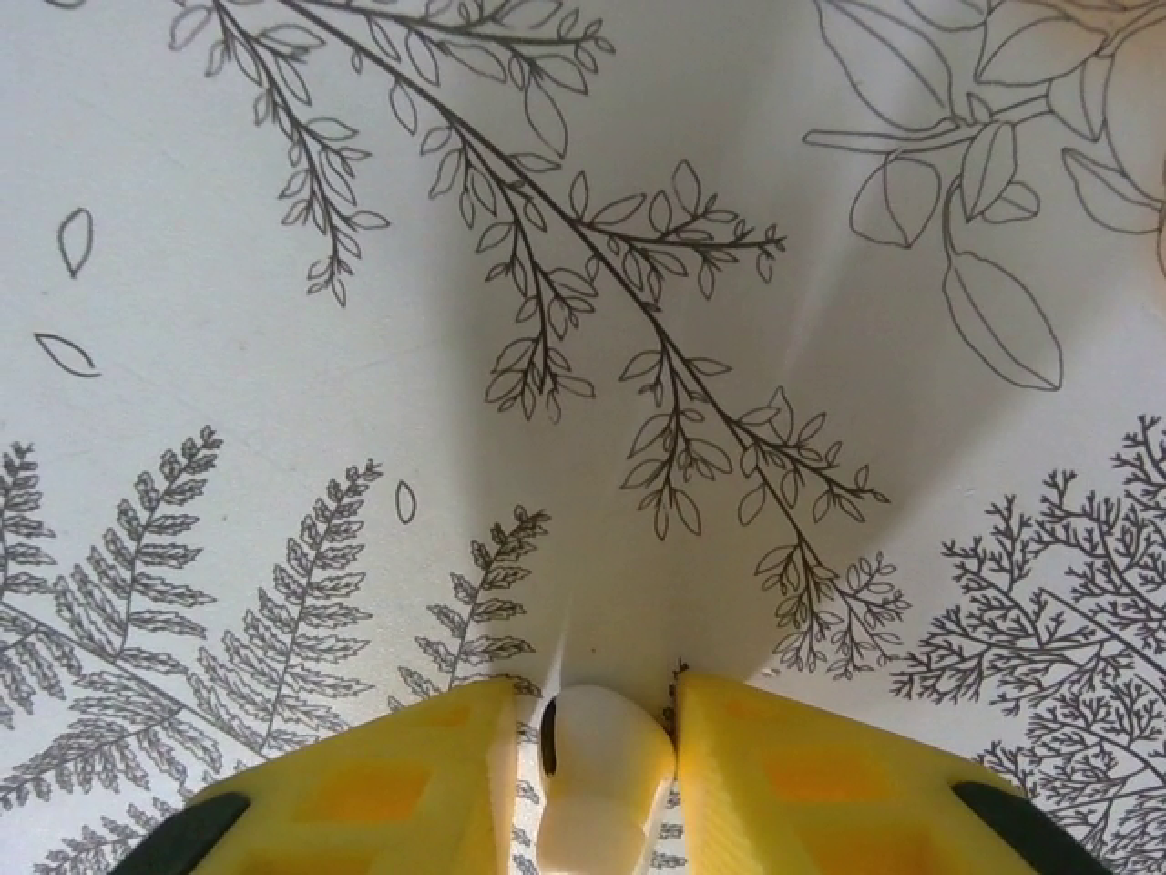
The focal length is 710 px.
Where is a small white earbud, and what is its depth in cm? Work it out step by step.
Location: (594, 786)
Endpoints: (543, 778), (671, 782)
Span in pixels = sqrt((671 - 543)^2 + (782 - 778)^2) = 128 px
True span ≈ 1.6 cm
Depth = focal length * true span / span in pixels = 710 * 1.6 / 128 = 8.9 cm
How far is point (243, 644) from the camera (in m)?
0.088
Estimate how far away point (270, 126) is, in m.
0.069
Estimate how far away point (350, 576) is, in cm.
8.6
